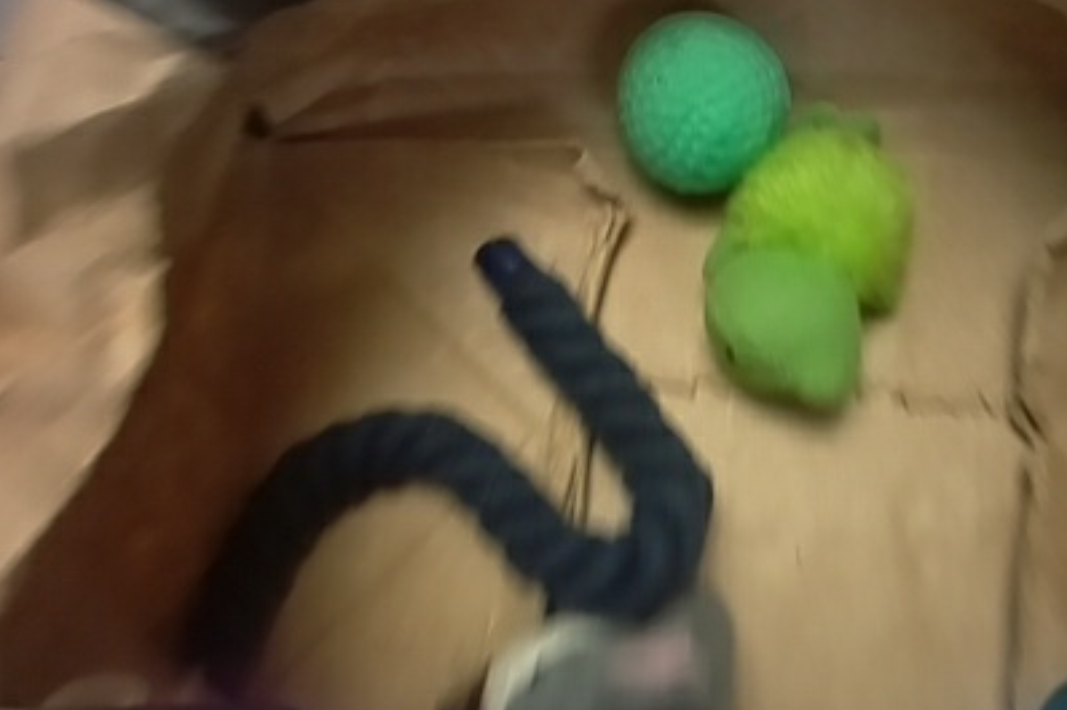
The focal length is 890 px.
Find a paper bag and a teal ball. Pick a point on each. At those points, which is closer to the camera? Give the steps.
Paper bag: at (63, 330), depth ~ 12.0 cm
Teal ball: at (706, 100), depth ~ 20.0 cm
Compare the depths: 12.0 < 20.0
Closer to the camera: paper bag
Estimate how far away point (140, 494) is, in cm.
19.9
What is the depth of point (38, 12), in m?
0.12
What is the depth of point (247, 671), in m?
0.21
